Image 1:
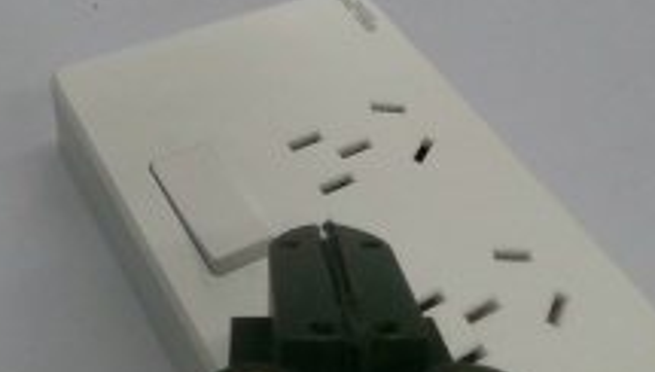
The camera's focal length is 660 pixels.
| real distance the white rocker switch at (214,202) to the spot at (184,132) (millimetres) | 20 |
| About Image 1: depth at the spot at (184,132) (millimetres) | 141 |
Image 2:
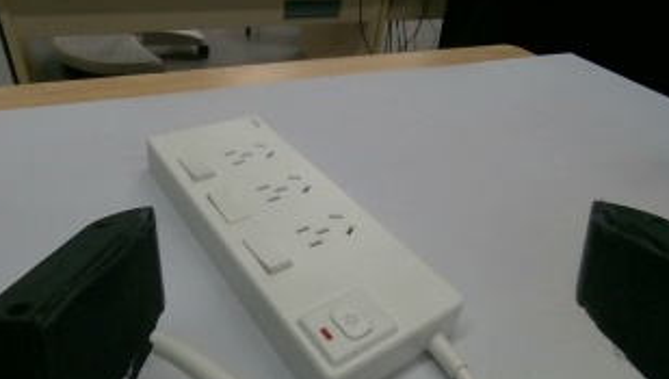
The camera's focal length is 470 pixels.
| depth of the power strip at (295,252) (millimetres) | 244 |
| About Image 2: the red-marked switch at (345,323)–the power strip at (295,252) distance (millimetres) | 51 |
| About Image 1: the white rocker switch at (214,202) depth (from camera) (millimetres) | 130 |
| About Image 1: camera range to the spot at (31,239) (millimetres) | 145 |
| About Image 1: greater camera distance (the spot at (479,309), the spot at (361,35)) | spot at (361,35) |
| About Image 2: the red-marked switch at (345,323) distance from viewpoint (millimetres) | 209 |
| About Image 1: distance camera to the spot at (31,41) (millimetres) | 180 |
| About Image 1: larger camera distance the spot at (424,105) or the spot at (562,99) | spot at (562,99) |
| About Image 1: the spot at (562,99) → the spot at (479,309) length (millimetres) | 103 |
